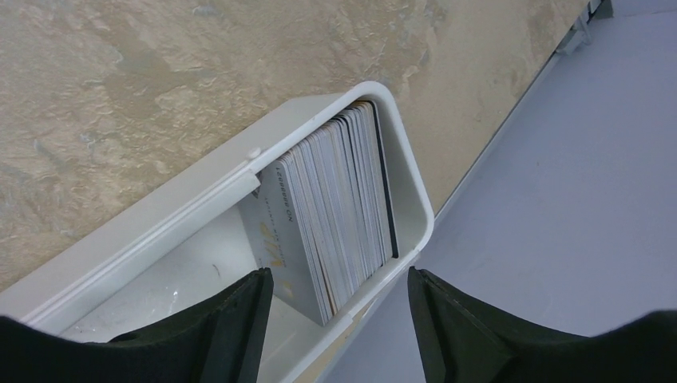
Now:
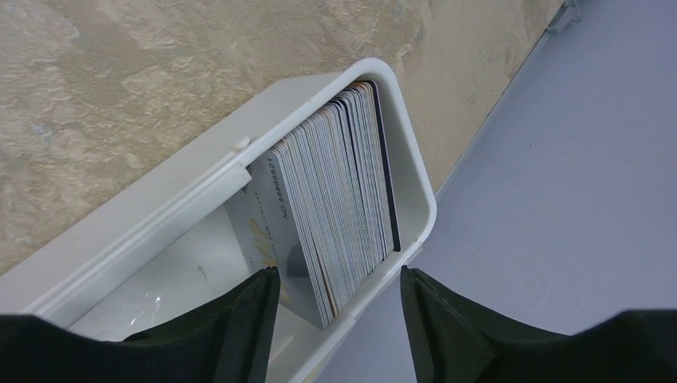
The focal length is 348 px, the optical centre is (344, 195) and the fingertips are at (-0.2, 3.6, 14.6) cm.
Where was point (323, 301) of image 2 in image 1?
[324, 300]
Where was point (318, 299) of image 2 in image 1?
[319, 299]
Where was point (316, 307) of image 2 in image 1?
[317, 306]
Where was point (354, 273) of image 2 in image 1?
[354, 276]
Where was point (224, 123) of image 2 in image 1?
[241, 135]
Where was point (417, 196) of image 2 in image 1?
[415, 207]
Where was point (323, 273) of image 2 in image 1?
[324, 274]
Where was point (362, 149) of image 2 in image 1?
[362, 162]
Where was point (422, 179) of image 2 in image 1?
[420, 190]
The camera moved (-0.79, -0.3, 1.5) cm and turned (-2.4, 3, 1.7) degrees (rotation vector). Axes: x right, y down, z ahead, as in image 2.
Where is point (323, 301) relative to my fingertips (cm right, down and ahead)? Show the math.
In image 1: (324, 300)
Lens distortion: small
Without the rotation = (324, 300) rotated by (2.4, -3, -1.7) degrees = (309, 285)
Shift in y = 285 - 301 = -16 px
Pixels from centre = 285 - 195 = 90 px
Depth = (focal length * move down - pixels from centre * move ahead) / shift = (348 * (-0.3) - 90 * 1.5) / (-16) = (-104.4 - 135) / (-16) = -239.4 / (-16) = 15.0 cm
Right of the camera = (x - centre x) * depth / focal length = (323 - 344) * 15.0 / 348 = -0.9 cm
Down from the camera = (y - centre y) * depth / focal length = (301 - 195) * 15.0 / 348 = 4.6 cm
From the fingertips = (right, down, depth) - fingertips = (-0.9, 4.6, 15.0) - (-0.2, 3.6, 14.6) = (-0.7, 1.0, 0.4) cm
Between the fingers? yes
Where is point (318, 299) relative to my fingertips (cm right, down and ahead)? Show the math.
In image 1: (319, 299)
Lens distortion: small
Without the rotation = (319, 299) rotated by (2.4, -3, -1.7) degrees = (304, 285)
Shift in x = 304 - 318 = -14 px
Pixels from centre = 304 - 344 = -40 px
Depth = (focal length * move right - pixels from centre * move ahead) / shift = (348 * (-0.79) - (-40) * 1.5) / (-14) = (-274.92 - (-60)) / (-14) = -214.92 / (-14) = 15.4 cm
Right of the camera = (x - centre x) * depth / focal length = (318 - 344) * 15.4 / 348 = -1.2 cm
Down from the camera = (y - centre y) * depth / focal length = (299 - 195) * 15.4 / 348 = 4.6 cm
From the fingertips = (right, down, depth) - fingertips = (-1.2, 4.6, 15.4) - (-0.2, 3.6, 14.6) = (-1.0, 1.0, 0.8) cm
Between the fingers? maybe
